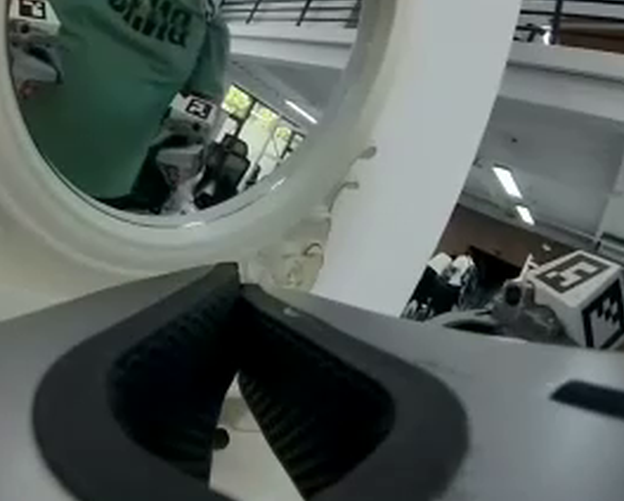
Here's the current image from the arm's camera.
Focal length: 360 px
The point at 497,12 — depth in m? Roughly is fine. Number only.
0.82
Distance of the point at 462,147 from the lens in m? Roughly is fine. Number only.
0.93
Say the depth of the point at 88,254. I need it in m. Roughly is fine. Number only.
0.31
How far does the camera sit from the point at 528,36 in m? Roughly is fine. Number only.
2.99
The point at 62,204 and the point at 549,60: which is further from the camera?
point at 549,60
Tell me how far into the scene the point at 379,268 sits, measured from the camera. I need it in m. Roughly is fine. Number only.
0.82
